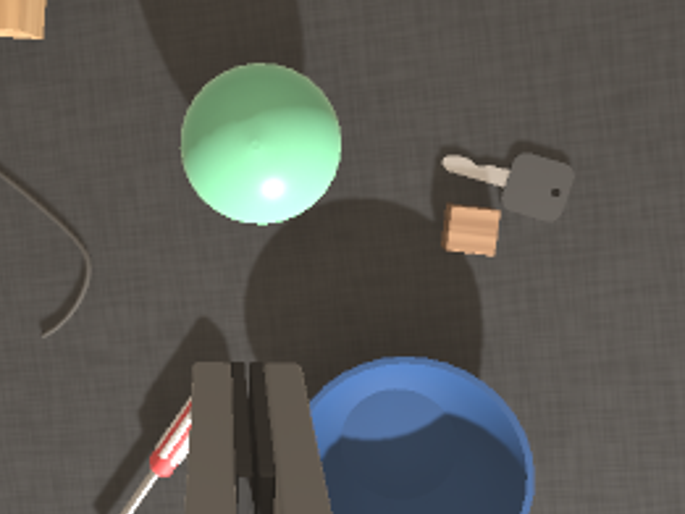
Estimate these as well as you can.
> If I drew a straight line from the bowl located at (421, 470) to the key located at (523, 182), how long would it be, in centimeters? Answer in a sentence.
The estimated distance from the key located at (523, 182) to the bowl located at (421, 470) is 14.3 cm.
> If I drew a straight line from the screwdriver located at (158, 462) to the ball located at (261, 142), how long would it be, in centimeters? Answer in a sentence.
The estimated distance from the ball located at (261, 142) to the screwdriver located at (158, 462) is 17.1 cm.
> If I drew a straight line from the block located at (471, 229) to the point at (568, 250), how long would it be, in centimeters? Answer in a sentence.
The estimated distance from the point at (568, 250) to the block located at (471, 229) is 4.8 cm.
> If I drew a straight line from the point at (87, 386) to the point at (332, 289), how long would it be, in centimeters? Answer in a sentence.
The estimated distance from the point at (332, 289) to the point at (87, 386) is 13.2 cm.
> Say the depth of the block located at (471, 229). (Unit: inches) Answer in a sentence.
The block located at (471, 229) is at a depth of 12.5 in.
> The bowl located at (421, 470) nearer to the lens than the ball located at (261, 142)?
nope
